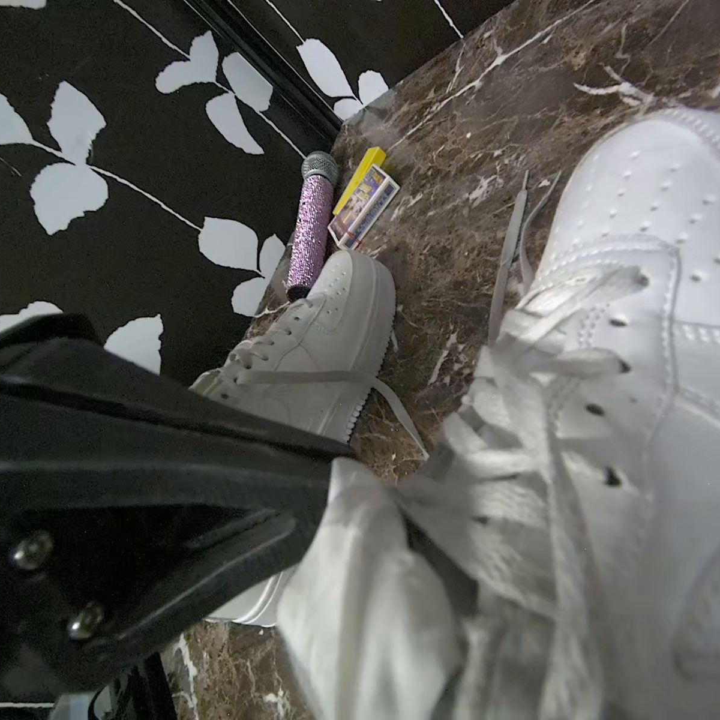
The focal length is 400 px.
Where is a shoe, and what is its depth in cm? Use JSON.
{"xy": [281, 373], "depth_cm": 26.6}
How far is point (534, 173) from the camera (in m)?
0.29
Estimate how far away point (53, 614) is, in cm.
8.0
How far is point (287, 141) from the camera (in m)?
0.68
